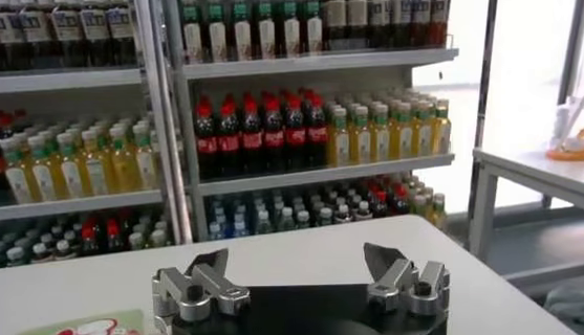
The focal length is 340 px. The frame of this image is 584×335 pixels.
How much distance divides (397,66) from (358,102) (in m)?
0.362

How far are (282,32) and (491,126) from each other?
149.3cm

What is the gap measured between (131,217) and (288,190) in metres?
0.588

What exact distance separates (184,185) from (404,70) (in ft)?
3.459

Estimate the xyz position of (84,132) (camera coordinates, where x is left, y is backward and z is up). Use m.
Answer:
(0.622, -1.019, 0.105)

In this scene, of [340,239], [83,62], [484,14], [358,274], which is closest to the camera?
[358,274]

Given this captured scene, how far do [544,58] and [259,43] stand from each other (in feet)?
5.763

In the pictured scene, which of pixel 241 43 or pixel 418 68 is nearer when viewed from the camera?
pixel 241 43

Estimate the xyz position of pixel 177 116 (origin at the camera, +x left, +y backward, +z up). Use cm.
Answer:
(33.8, -101.4, 14.9)

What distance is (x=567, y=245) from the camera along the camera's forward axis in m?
1.910

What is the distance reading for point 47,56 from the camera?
38.27 inches

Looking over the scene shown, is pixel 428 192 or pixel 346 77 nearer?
pixel 428 192

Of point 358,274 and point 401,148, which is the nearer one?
point 358,274

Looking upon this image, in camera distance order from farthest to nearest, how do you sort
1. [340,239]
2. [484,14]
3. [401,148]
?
[484,14] > [401,148] > [340,239]

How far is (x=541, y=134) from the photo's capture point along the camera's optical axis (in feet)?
6.774

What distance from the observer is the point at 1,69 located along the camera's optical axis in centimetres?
96.2

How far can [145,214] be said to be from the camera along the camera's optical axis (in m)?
1.258

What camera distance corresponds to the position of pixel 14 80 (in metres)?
0.929

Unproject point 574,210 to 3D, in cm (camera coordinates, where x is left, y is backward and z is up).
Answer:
(-184.3, -223.1, -28.5)

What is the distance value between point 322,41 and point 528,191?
1866 millimetres

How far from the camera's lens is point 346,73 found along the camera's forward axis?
145.7 cm

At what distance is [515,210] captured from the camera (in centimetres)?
216.8

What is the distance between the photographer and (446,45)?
1.182m
